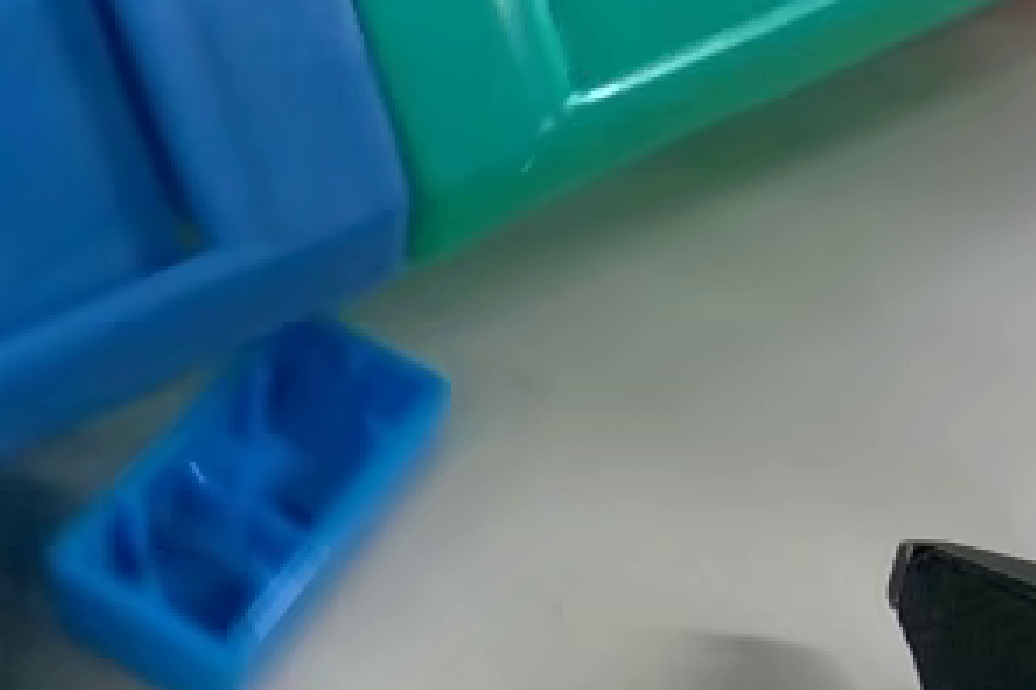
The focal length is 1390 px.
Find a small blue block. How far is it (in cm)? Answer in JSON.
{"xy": [236, 523], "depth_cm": 9.9}
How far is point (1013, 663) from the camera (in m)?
0.085
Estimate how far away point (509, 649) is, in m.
0.109
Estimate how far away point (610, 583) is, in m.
0.113
